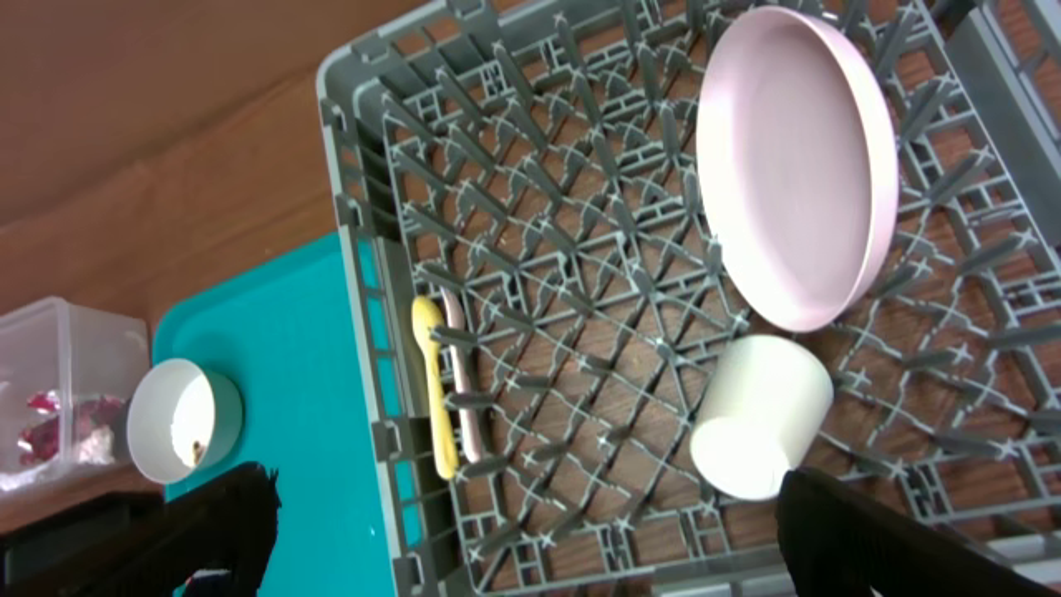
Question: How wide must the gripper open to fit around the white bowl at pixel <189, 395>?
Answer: Looks like 11.4 cm.

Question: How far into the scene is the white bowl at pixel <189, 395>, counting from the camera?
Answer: Maybe 57.4 cm.

